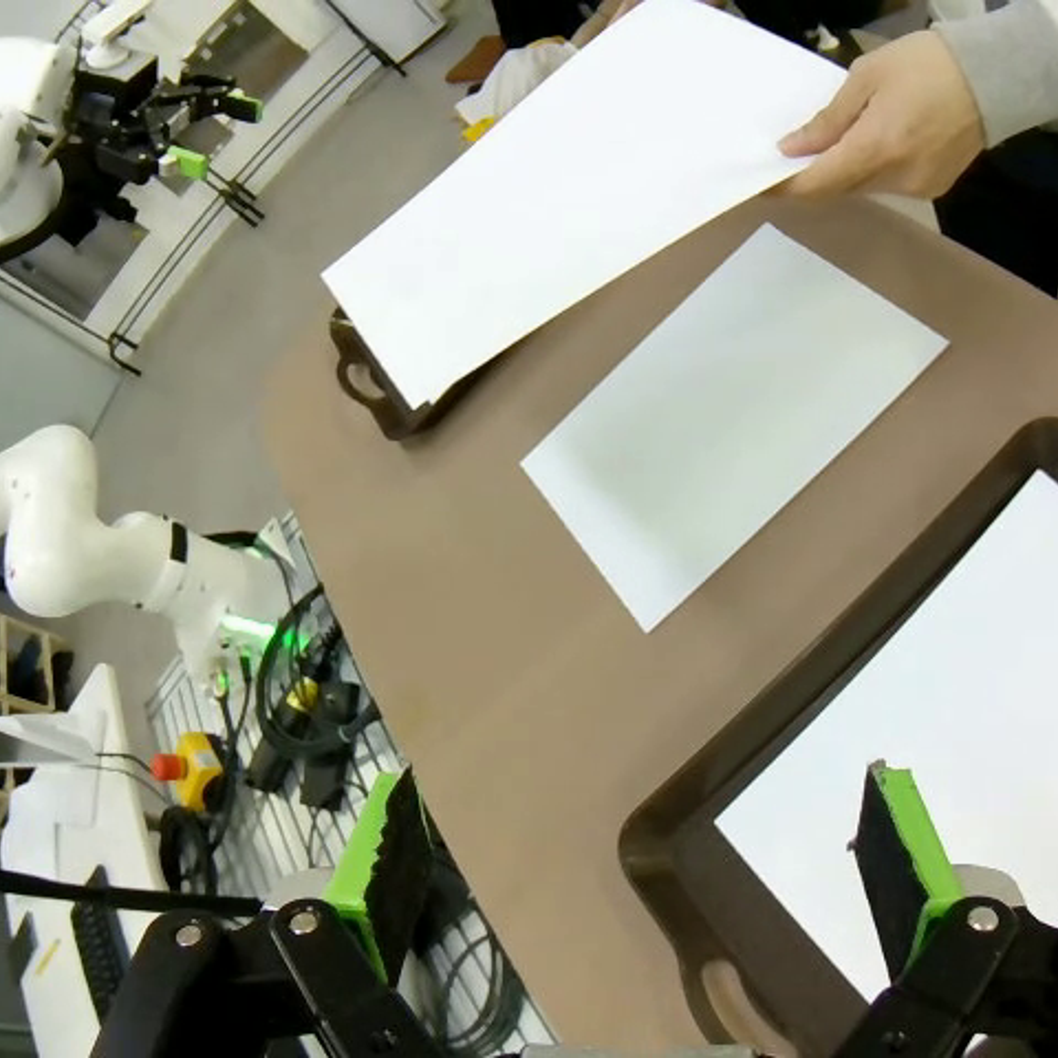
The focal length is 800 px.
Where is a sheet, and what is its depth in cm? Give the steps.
Pixel: (783, 353)
Opposite edges: (585, 548), (858, 283)
Apparent size = sqrt((858 - 585)^2 + (548 - 283)^2) = 380 px
True size ≈ 29.4 cm
Distance = focal length * true size / apparent size = 800 * 29.4 / 380 = 61.9 cm
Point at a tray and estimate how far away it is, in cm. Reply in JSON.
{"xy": [715, 913], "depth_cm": 45.1}
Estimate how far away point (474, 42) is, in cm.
318.9
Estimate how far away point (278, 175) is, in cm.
374.7
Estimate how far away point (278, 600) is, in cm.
95.9
